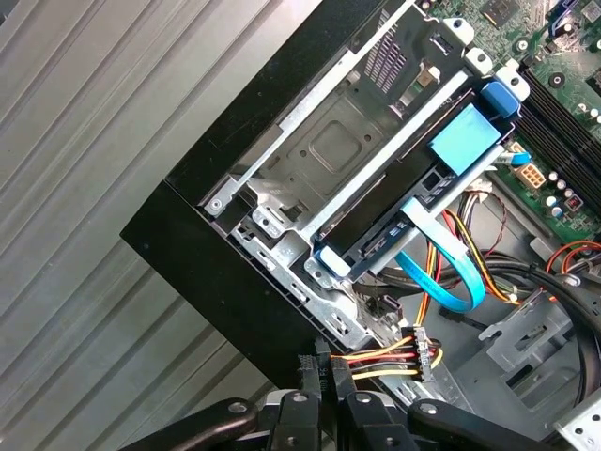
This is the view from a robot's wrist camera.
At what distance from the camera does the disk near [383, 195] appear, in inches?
7.1 inches.
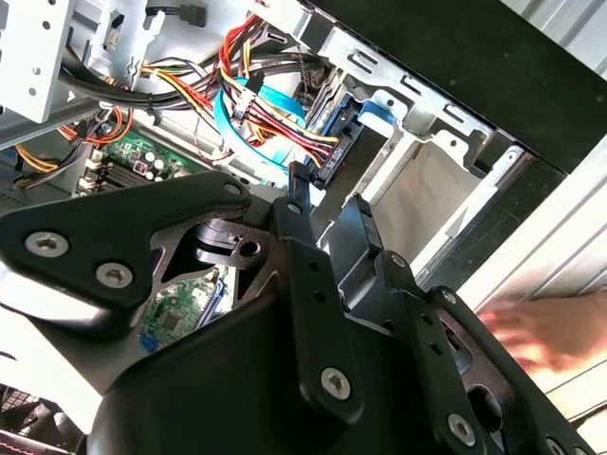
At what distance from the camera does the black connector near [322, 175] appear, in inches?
7.4 inches.
